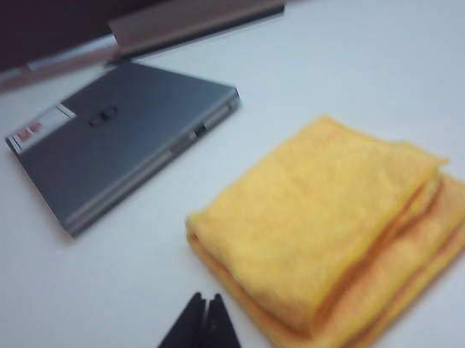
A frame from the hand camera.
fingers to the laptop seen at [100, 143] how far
about 0.397 meters
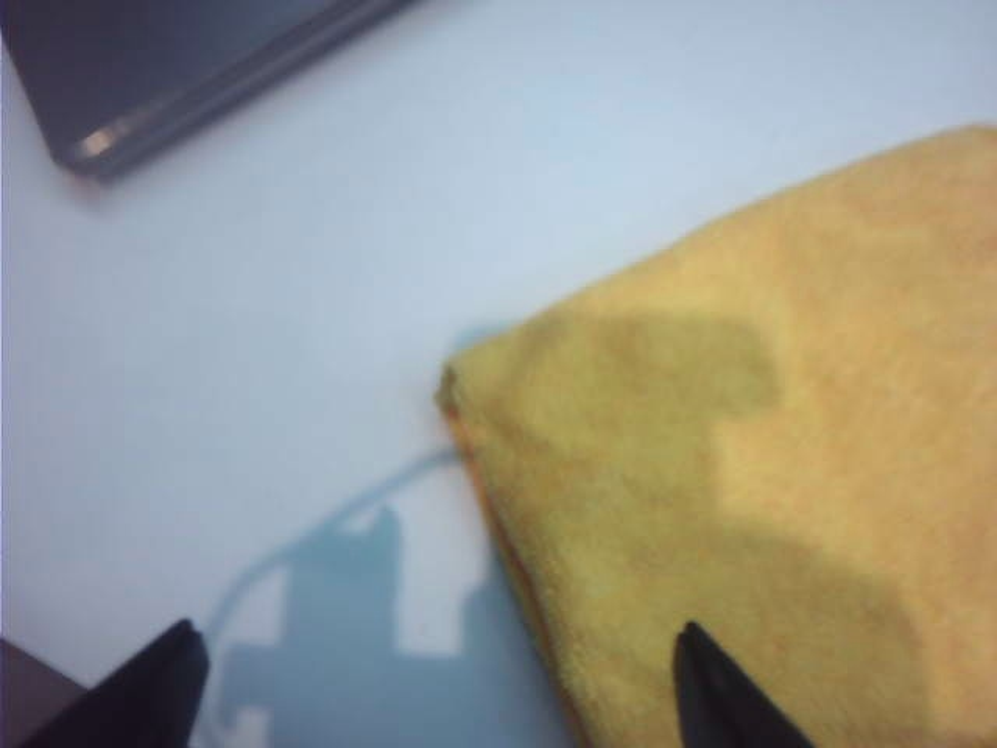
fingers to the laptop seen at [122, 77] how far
about 0.204 meters
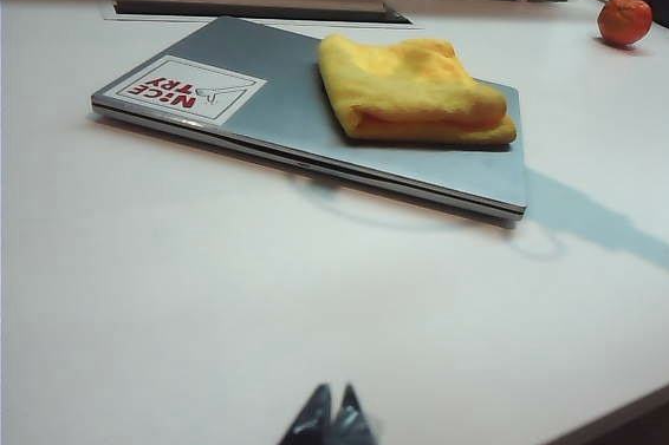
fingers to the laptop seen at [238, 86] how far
about 0.388 meters
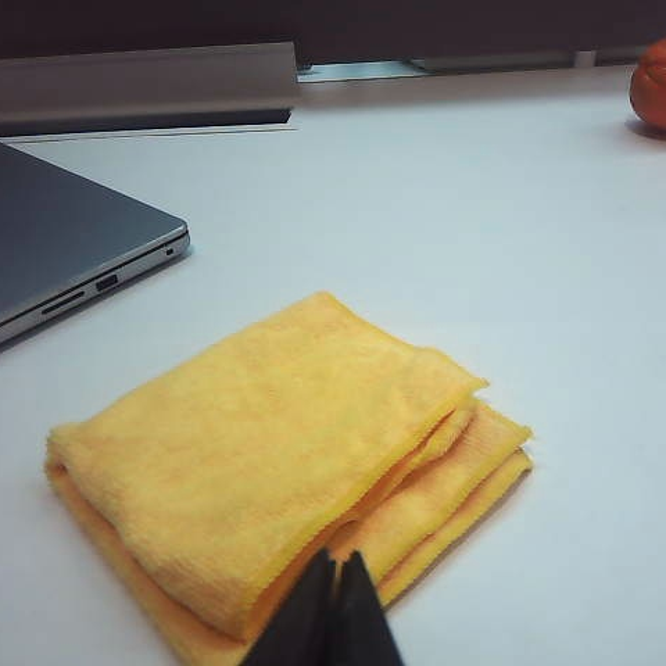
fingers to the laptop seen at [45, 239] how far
about 0.396 meters
